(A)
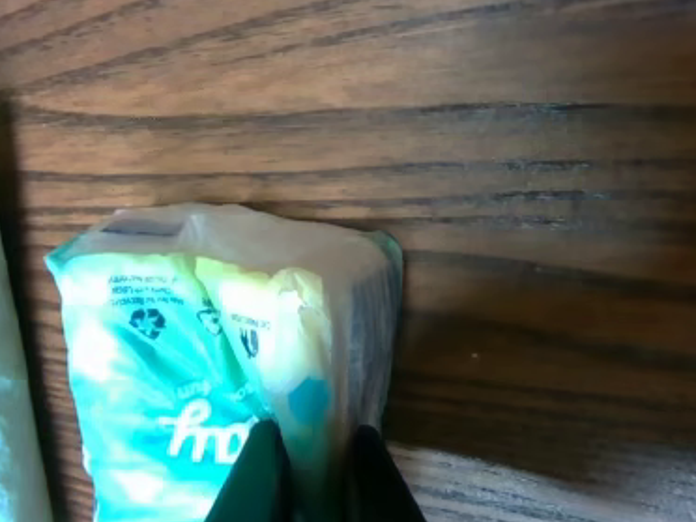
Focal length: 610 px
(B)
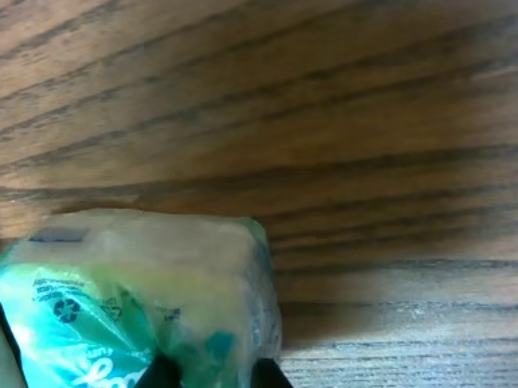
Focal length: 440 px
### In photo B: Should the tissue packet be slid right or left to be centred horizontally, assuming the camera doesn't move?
right

